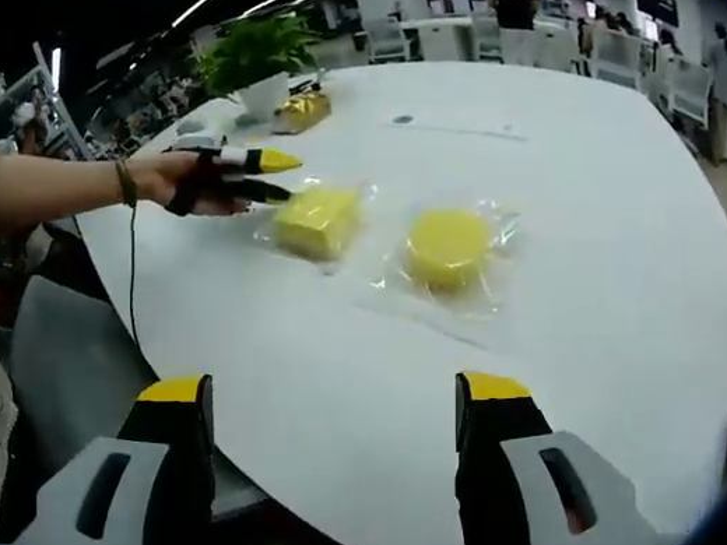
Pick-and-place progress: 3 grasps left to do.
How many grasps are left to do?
There are 3 grasps left to do.
Which one is less deep in the scene, the round block located at <449, 248> or the square block located at <318, 221>?
round block
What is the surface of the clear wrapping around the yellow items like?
The clear wrapping looks shiny and crinkled.
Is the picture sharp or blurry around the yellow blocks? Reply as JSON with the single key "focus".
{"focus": "blurry"}
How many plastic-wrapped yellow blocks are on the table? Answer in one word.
Two
Would the square block located at <318, 221> go between two walls 52 mm apart? (yes/no)
no
